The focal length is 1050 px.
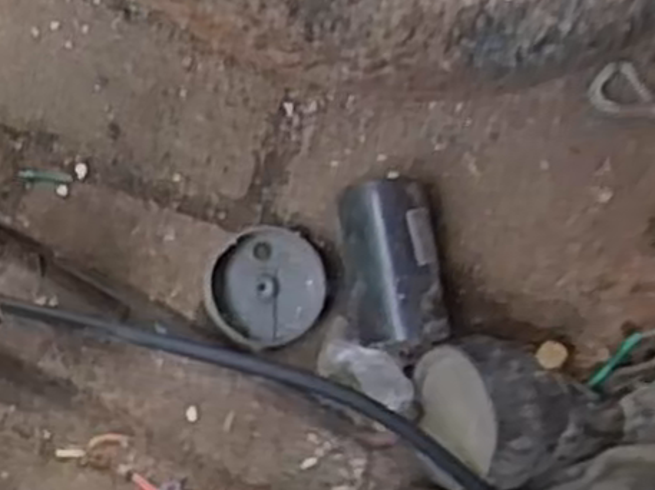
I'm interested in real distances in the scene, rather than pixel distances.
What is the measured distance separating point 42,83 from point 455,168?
20.0 cm

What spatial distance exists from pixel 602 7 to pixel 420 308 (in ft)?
0.491

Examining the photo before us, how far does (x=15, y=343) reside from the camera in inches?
18.40

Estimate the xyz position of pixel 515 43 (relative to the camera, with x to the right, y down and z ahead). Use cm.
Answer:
(7.9, -8.5, 45.5)

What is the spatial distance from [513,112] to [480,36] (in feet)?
0.295

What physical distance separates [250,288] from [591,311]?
172mm

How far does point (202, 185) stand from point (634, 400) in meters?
0.220

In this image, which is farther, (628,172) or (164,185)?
(628,172)

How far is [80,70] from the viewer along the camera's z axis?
484 mm

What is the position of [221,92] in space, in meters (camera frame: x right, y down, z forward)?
(-0.050, -0.072, 0.499)

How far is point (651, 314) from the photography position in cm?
52.6

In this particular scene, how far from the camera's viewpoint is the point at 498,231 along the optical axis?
0.522 metres

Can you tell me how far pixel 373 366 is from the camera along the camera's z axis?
1.532ft

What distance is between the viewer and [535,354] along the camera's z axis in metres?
0.458

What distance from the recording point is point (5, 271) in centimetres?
47.2

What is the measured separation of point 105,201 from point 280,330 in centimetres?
10.0

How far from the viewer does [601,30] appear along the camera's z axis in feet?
1.534

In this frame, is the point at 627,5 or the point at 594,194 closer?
the point at 627,5

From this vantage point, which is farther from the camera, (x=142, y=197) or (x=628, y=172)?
(x=628, y=172)

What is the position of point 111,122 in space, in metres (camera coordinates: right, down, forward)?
(-0.100, -0.057, 0.485)

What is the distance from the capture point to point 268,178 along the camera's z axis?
50.2 centimetres
